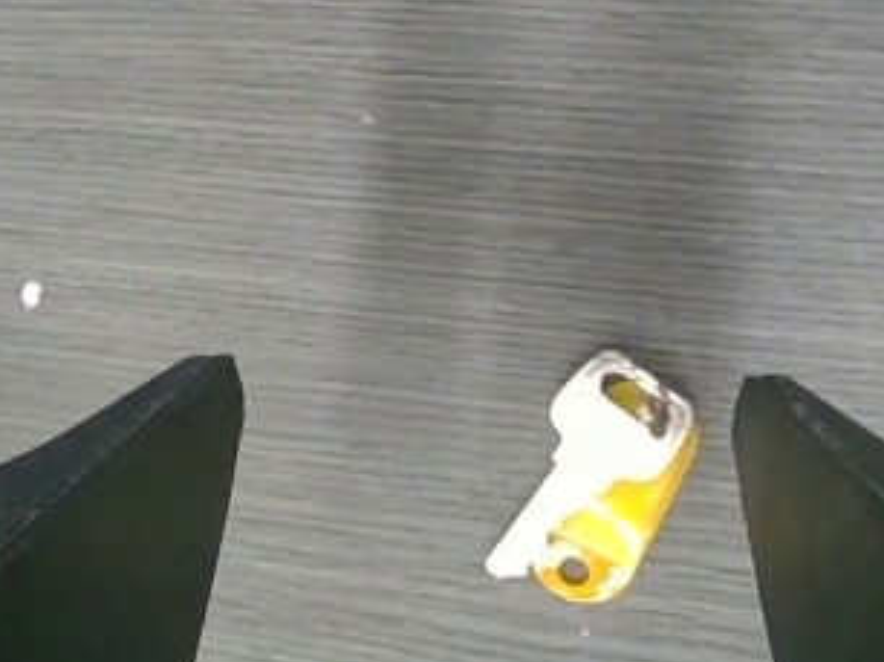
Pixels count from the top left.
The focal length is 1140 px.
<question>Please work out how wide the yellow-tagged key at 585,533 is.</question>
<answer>2.3 centimeters</answer>
